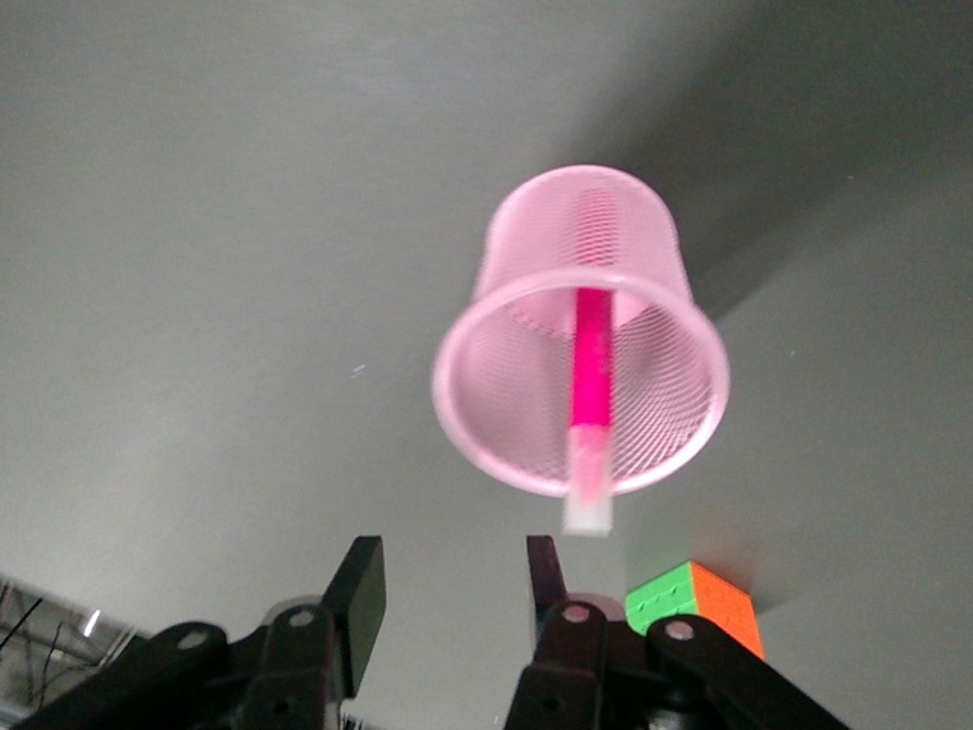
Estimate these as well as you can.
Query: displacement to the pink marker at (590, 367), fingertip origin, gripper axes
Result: Relative to the gripper's fingertips, the pink marker at (590, 367) is positioned 0.046 m right, 0.059 m up and 0.054 m forward.
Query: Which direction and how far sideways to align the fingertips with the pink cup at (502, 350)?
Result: Lining my fingers up with the pink cup at (502, 350) takes a sideways move of 0.015 m right.
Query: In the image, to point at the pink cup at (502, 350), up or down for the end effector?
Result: In image space, the end effector points at the pink cup at (502, 350) after moving up.
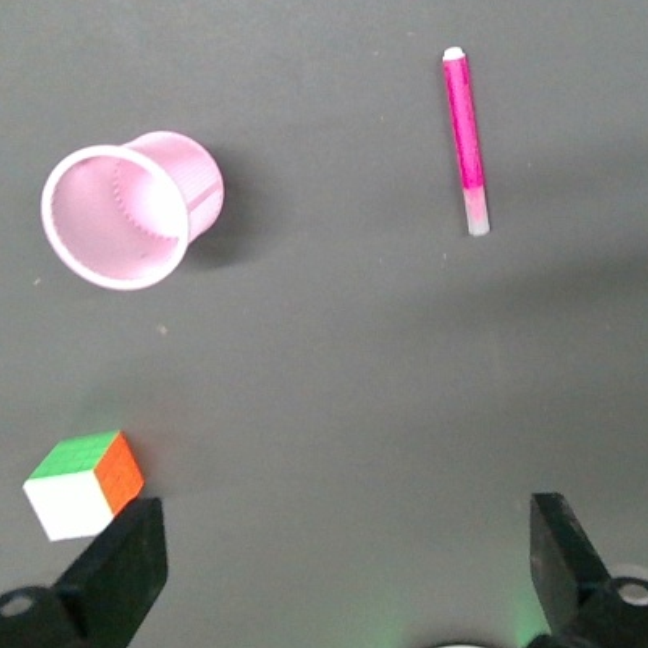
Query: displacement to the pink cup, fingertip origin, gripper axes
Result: Relative to the gripper's fingertips, the pink cup is positioned 0.187 m left, 0.101 m up and 0.311 m forward.
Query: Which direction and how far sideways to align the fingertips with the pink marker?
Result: Lining my fingers up with the pink marker takes a sideways move of 0.062 m right.
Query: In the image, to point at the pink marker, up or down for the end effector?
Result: In image space, the end effector points at the pink marker after moving up.
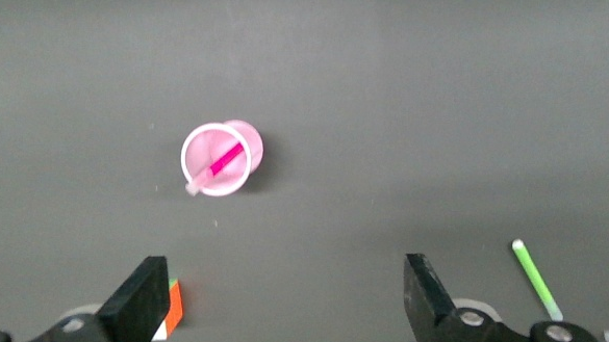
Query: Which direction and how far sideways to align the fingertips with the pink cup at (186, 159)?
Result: Lining my fingers up with the pink cup at (186, 159) takes a sideways move of 0.150 m left.
